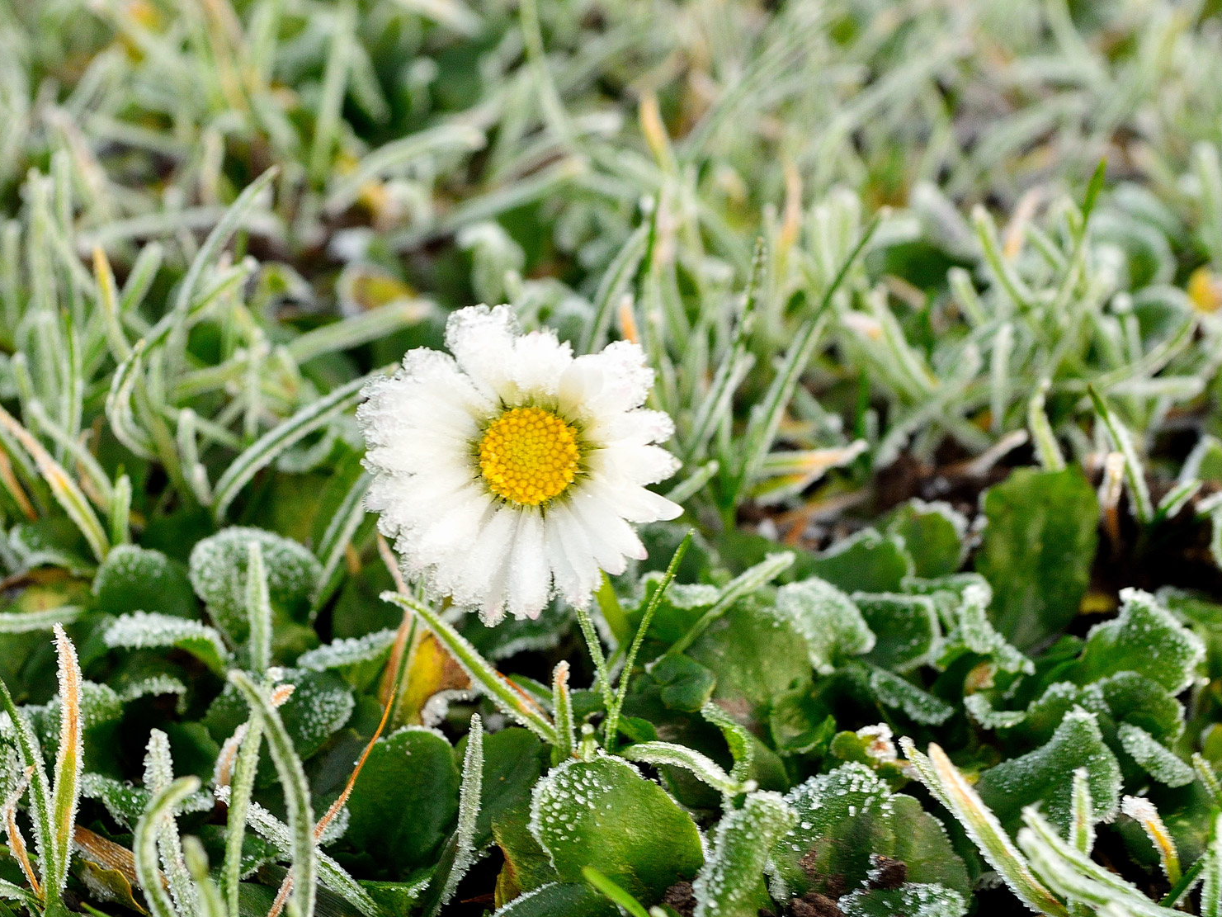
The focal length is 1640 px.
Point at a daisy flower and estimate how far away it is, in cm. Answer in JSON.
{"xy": [514, 465], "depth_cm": 12.0}
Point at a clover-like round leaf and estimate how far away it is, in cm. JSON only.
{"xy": [614, 827], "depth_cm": 12.1}
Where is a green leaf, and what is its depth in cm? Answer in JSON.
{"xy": [858, 838], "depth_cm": 12.3}
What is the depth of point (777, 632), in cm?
13.6
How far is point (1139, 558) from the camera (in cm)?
15.6
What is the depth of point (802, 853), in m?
0.123
